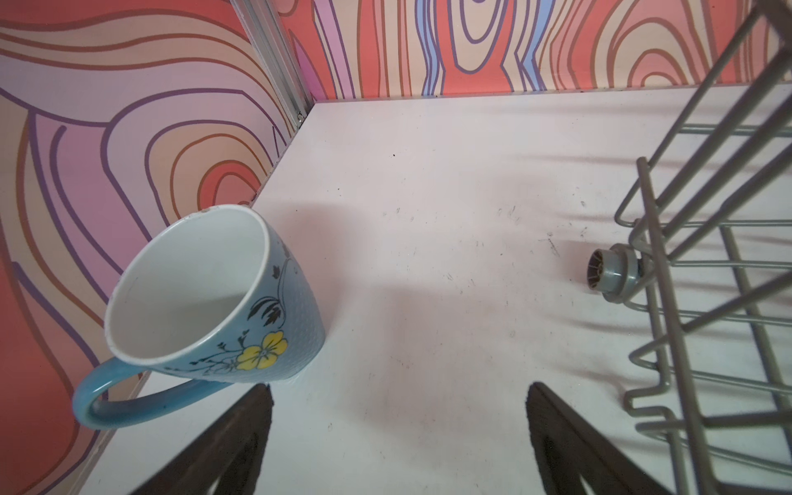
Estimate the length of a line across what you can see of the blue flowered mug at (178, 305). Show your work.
Actual size ≈ 9.7 cm
Endpoints: (158, 235), (206, 396)
Size in pixels = √((206 - 158)² + (396 - 235)²) = 168 px
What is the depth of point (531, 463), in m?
0.15
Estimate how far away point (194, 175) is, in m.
0.31
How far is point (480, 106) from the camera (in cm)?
34.3
